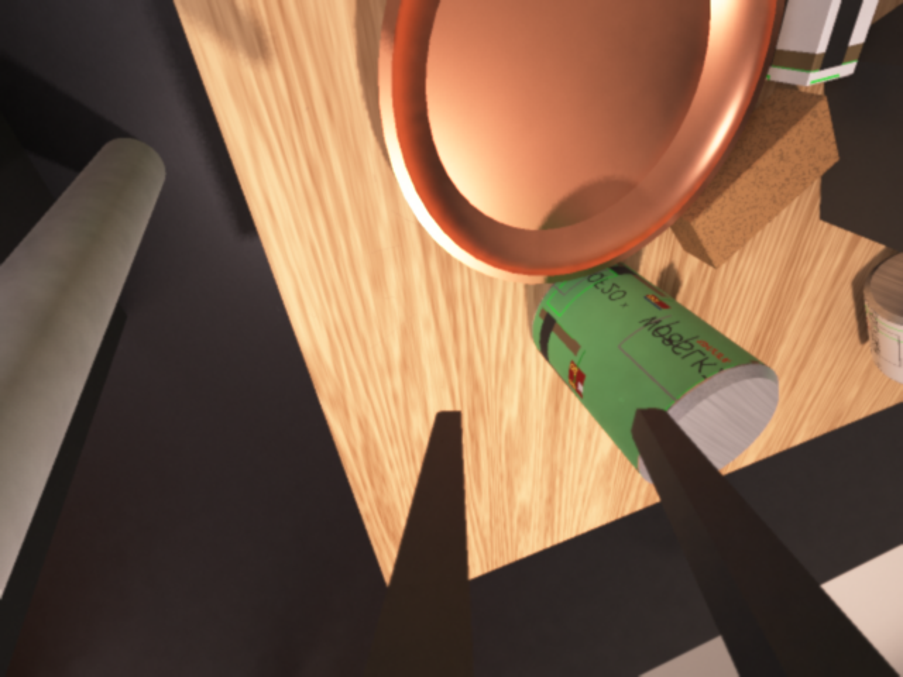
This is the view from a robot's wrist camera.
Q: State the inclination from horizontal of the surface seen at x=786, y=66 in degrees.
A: 90
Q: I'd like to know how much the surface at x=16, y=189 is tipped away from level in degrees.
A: 90
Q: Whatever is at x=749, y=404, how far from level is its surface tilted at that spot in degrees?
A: 0
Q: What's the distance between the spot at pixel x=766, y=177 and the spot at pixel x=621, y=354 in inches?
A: 5.0
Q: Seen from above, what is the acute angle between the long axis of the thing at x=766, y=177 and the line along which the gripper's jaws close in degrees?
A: 43
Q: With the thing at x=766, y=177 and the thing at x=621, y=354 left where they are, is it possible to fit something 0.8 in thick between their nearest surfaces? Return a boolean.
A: True
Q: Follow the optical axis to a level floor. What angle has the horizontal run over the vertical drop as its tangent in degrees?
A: 41
